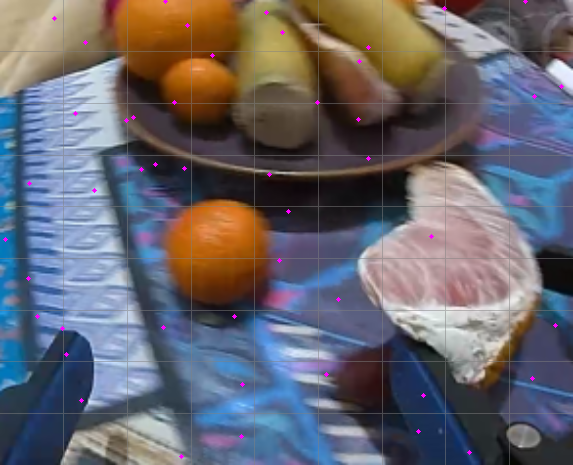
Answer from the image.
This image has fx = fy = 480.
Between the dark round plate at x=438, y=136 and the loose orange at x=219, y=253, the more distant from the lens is the dark round plate.
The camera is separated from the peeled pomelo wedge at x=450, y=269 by 0.12 m.
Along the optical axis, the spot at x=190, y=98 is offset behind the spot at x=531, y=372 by 0.06 m.
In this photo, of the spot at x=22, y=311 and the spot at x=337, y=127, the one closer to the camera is the spot at x=22, y=311.
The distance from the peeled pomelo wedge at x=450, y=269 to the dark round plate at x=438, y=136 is 0.10 m.
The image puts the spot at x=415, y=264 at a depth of 0.12 m.
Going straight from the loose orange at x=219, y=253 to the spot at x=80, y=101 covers 0.16 m.
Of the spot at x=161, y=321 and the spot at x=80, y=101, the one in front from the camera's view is the spot at x=161, y=321.
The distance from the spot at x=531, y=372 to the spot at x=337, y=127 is 0.14 m.
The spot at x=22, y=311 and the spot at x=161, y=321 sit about 0.06 m from each other.
